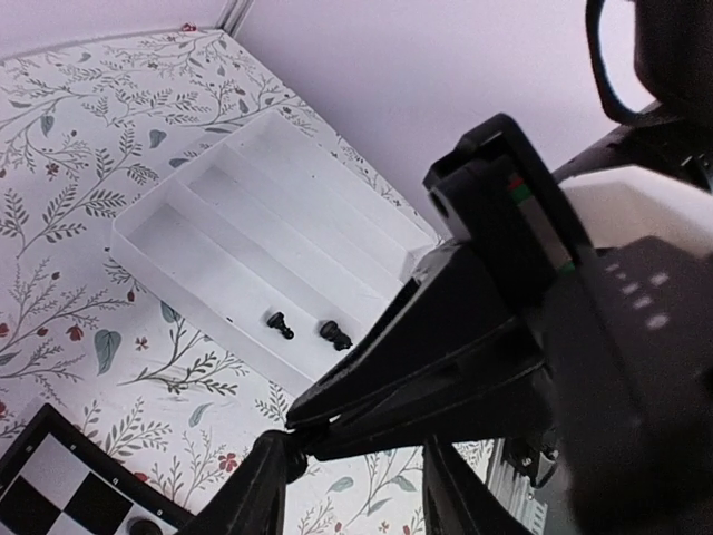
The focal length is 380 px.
Fingertips: closer than 300 mm to the black chessman near x=275, y=322? Answer yes or no.
Yes
With 360 mm more along my pointing direction, would I still be short of the white tray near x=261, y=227? Answer yes or no.
No
For alignment with the white tray, would you move the gripper left or right?
Left
